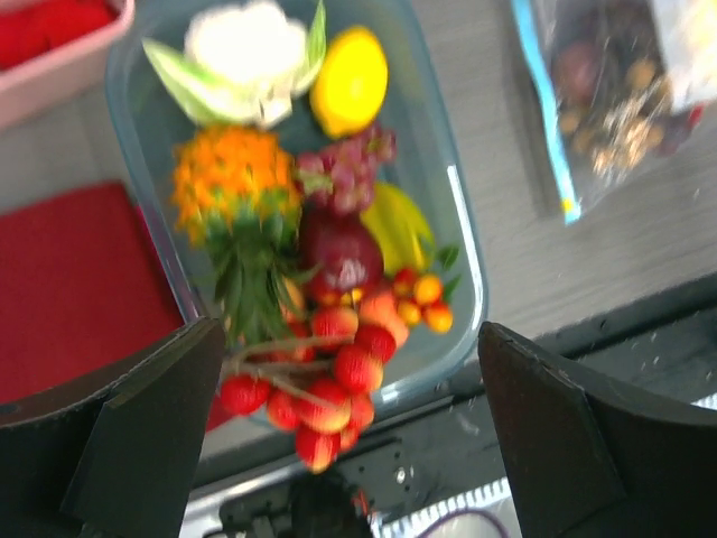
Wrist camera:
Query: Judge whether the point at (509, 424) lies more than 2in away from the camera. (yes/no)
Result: Yes.
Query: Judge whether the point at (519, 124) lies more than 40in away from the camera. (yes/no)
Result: No.
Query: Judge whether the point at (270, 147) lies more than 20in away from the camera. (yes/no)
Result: No.
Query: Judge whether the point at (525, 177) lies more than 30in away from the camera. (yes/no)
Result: No.
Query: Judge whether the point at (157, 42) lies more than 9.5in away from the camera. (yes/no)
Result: Yes.
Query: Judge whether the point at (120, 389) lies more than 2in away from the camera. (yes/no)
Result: Yes.
